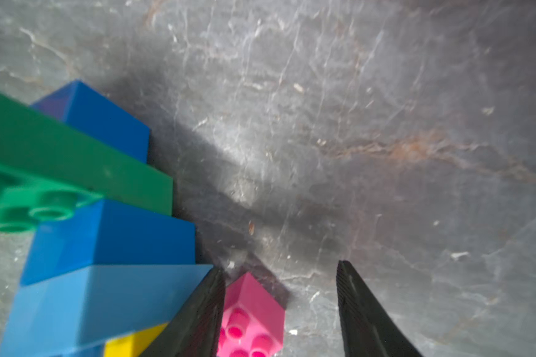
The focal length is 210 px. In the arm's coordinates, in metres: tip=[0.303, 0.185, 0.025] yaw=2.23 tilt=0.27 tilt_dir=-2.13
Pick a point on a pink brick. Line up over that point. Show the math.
Pink brick: pixel (253, 324)
Spot straight below the gripper: (280, 261)
Gap right in the image ≈ -0.011 m
Gap up in the image ≈ -0.019 m
Image right, in the arm's axes = (cos(yaw), sin(yaw)) = (cos(2.23), sin(2.23)) = (-0.612, 0.790)
Image up, in the arm's axes = (-sin(yaw), cos(yaw)) = (-0.790, -0.612)
Move = gap right × image right + gap up × image up = -0.011 × (-0.612, 0.790) + (-0.019) × (-0.790, -0.612) = (0.022, 0.003) m
Goal = tip + move = (0.303, 0.185) + (0.022, 0.003) = (0.325, 0.188) m
Distance to move = √(0.022² + 0.003²) = 0.022 m
Lined up before the move (within 0.02 m)? 0.022 ≥ 0.02, so no
